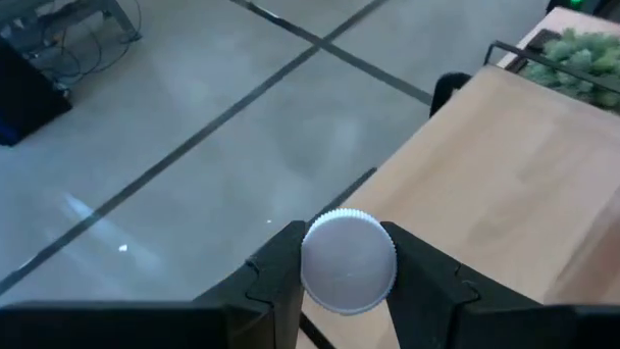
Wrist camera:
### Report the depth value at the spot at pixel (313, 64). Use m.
1.99 m.

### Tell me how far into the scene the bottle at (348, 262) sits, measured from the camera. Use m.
0.08 m.

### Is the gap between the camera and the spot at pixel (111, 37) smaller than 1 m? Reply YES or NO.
NO.

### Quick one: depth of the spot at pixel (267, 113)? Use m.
1.84 m.

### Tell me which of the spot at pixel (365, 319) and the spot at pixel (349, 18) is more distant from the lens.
The spot at pixel (349, 18).

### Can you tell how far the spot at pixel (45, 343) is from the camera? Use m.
0.03 m.

